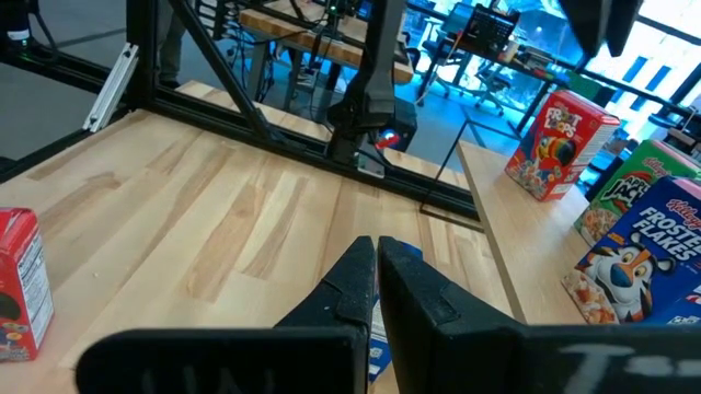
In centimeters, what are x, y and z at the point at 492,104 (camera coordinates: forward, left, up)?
(382.6, -155.5, 95.9)

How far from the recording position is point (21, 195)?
39.1 centimetres

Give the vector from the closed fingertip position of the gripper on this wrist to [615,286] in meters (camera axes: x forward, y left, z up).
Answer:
(0.161, -0.194, -0.053)

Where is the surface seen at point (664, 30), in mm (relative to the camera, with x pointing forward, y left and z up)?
(3615, -3246, 1675)

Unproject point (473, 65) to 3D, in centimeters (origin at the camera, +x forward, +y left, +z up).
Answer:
(367.4, -130.1, 133.1)

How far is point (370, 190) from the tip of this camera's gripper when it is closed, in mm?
527

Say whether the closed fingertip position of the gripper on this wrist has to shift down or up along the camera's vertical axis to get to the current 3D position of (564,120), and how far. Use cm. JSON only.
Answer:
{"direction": "up", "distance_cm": 10.5}

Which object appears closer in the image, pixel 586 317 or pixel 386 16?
pixel 586 317

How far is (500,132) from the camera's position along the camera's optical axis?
364.8 cm

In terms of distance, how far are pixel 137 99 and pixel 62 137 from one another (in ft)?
0.471

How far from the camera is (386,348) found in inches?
12.41

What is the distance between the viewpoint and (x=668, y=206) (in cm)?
24.9

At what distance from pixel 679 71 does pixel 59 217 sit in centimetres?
523.2

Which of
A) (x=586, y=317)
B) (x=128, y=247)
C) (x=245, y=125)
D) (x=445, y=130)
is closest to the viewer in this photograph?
(x=586, y=317)

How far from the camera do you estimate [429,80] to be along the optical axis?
3616 mm

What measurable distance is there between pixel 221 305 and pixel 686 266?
37.8 cm

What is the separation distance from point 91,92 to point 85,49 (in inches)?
92.43

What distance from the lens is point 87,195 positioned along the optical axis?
1.381ft

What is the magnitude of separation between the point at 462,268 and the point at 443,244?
0.051 meters

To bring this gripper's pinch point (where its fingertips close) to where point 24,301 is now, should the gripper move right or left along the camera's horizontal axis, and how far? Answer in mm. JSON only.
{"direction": "left", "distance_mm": 237}

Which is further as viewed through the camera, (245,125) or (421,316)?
(245,125)

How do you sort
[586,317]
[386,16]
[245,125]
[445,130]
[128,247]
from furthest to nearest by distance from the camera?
[445,130] → [245,125] → [386,16] → [128,247] → [586,317]

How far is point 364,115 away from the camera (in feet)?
1.862

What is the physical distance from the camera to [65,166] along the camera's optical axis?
17.55 inches

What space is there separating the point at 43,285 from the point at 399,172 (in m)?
0.541

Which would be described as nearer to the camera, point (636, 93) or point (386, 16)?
point (386, 16)

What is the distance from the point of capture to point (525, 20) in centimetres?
357.9
